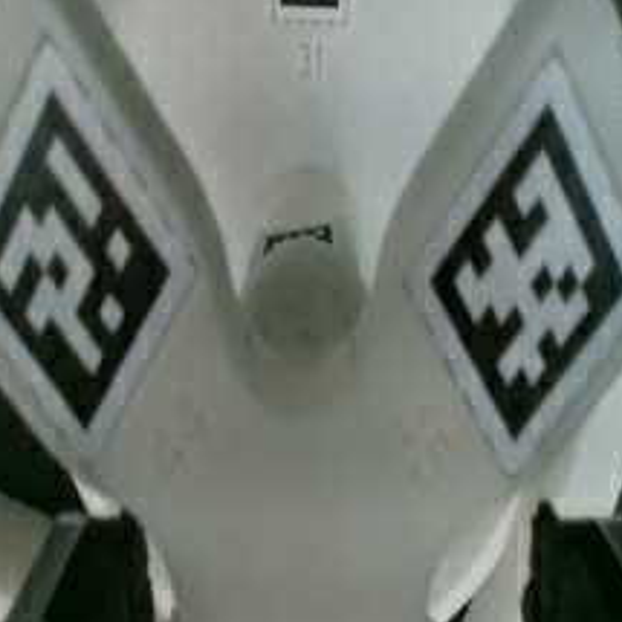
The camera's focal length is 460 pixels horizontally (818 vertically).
Which of pixel (x=516, y=481) and pixel (x=490, y=539) is the camera farther from?
pixel (x=490, y=539)
Work out how far pixel (x=374, y=218) is from the camera's viewpoint. Measure in centimeters. A rough figure will do. Just the number.
17
Quick one: depth of pixel (x=276, y=551) (centimeters)? A rough figure will do. Just the number.
7
Is pixel (x=21, y=282) nearer to the camera than pixel (x=229, y=140), or the other way round?
pixel (x=21, y=282)
How far is it from pixel (x=276, y=551) over to pixel (x=490, y=539) (centimeters)? A rough figure will do. Just the number.
15
Say the depth of pixel (x=122, y=122). Measure in centimeters. A rough figure will do. Just the number.
6
